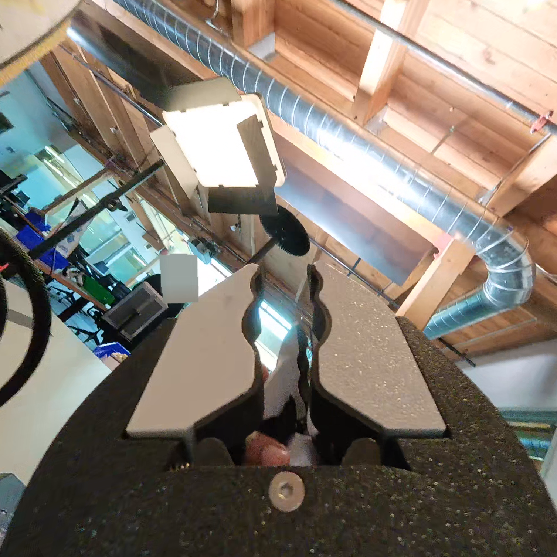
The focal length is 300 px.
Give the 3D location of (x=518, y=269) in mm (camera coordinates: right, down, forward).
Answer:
(1490, -51, 1799)

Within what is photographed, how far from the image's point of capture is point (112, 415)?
0.066 metres

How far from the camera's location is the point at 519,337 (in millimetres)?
2934

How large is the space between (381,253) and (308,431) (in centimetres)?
241.2

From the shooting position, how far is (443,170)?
2488mm

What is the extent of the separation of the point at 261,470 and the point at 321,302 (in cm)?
5.8

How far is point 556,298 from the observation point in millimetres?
2083

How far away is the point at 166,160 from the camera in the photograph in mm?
750

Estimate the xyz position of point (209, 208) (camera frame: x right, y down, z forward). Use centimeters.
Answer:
(-20.0, -20.0, 88.6)

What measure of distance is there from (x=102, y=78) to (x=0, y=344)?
5.902 metres

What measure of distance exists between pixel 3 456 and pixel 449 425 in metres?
0.311

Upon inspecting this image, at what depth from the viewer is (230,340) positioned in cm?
8.5

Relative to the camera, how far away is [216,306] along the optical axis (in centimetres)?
9.9

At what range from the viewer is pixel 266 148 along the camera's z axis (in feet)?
2.226
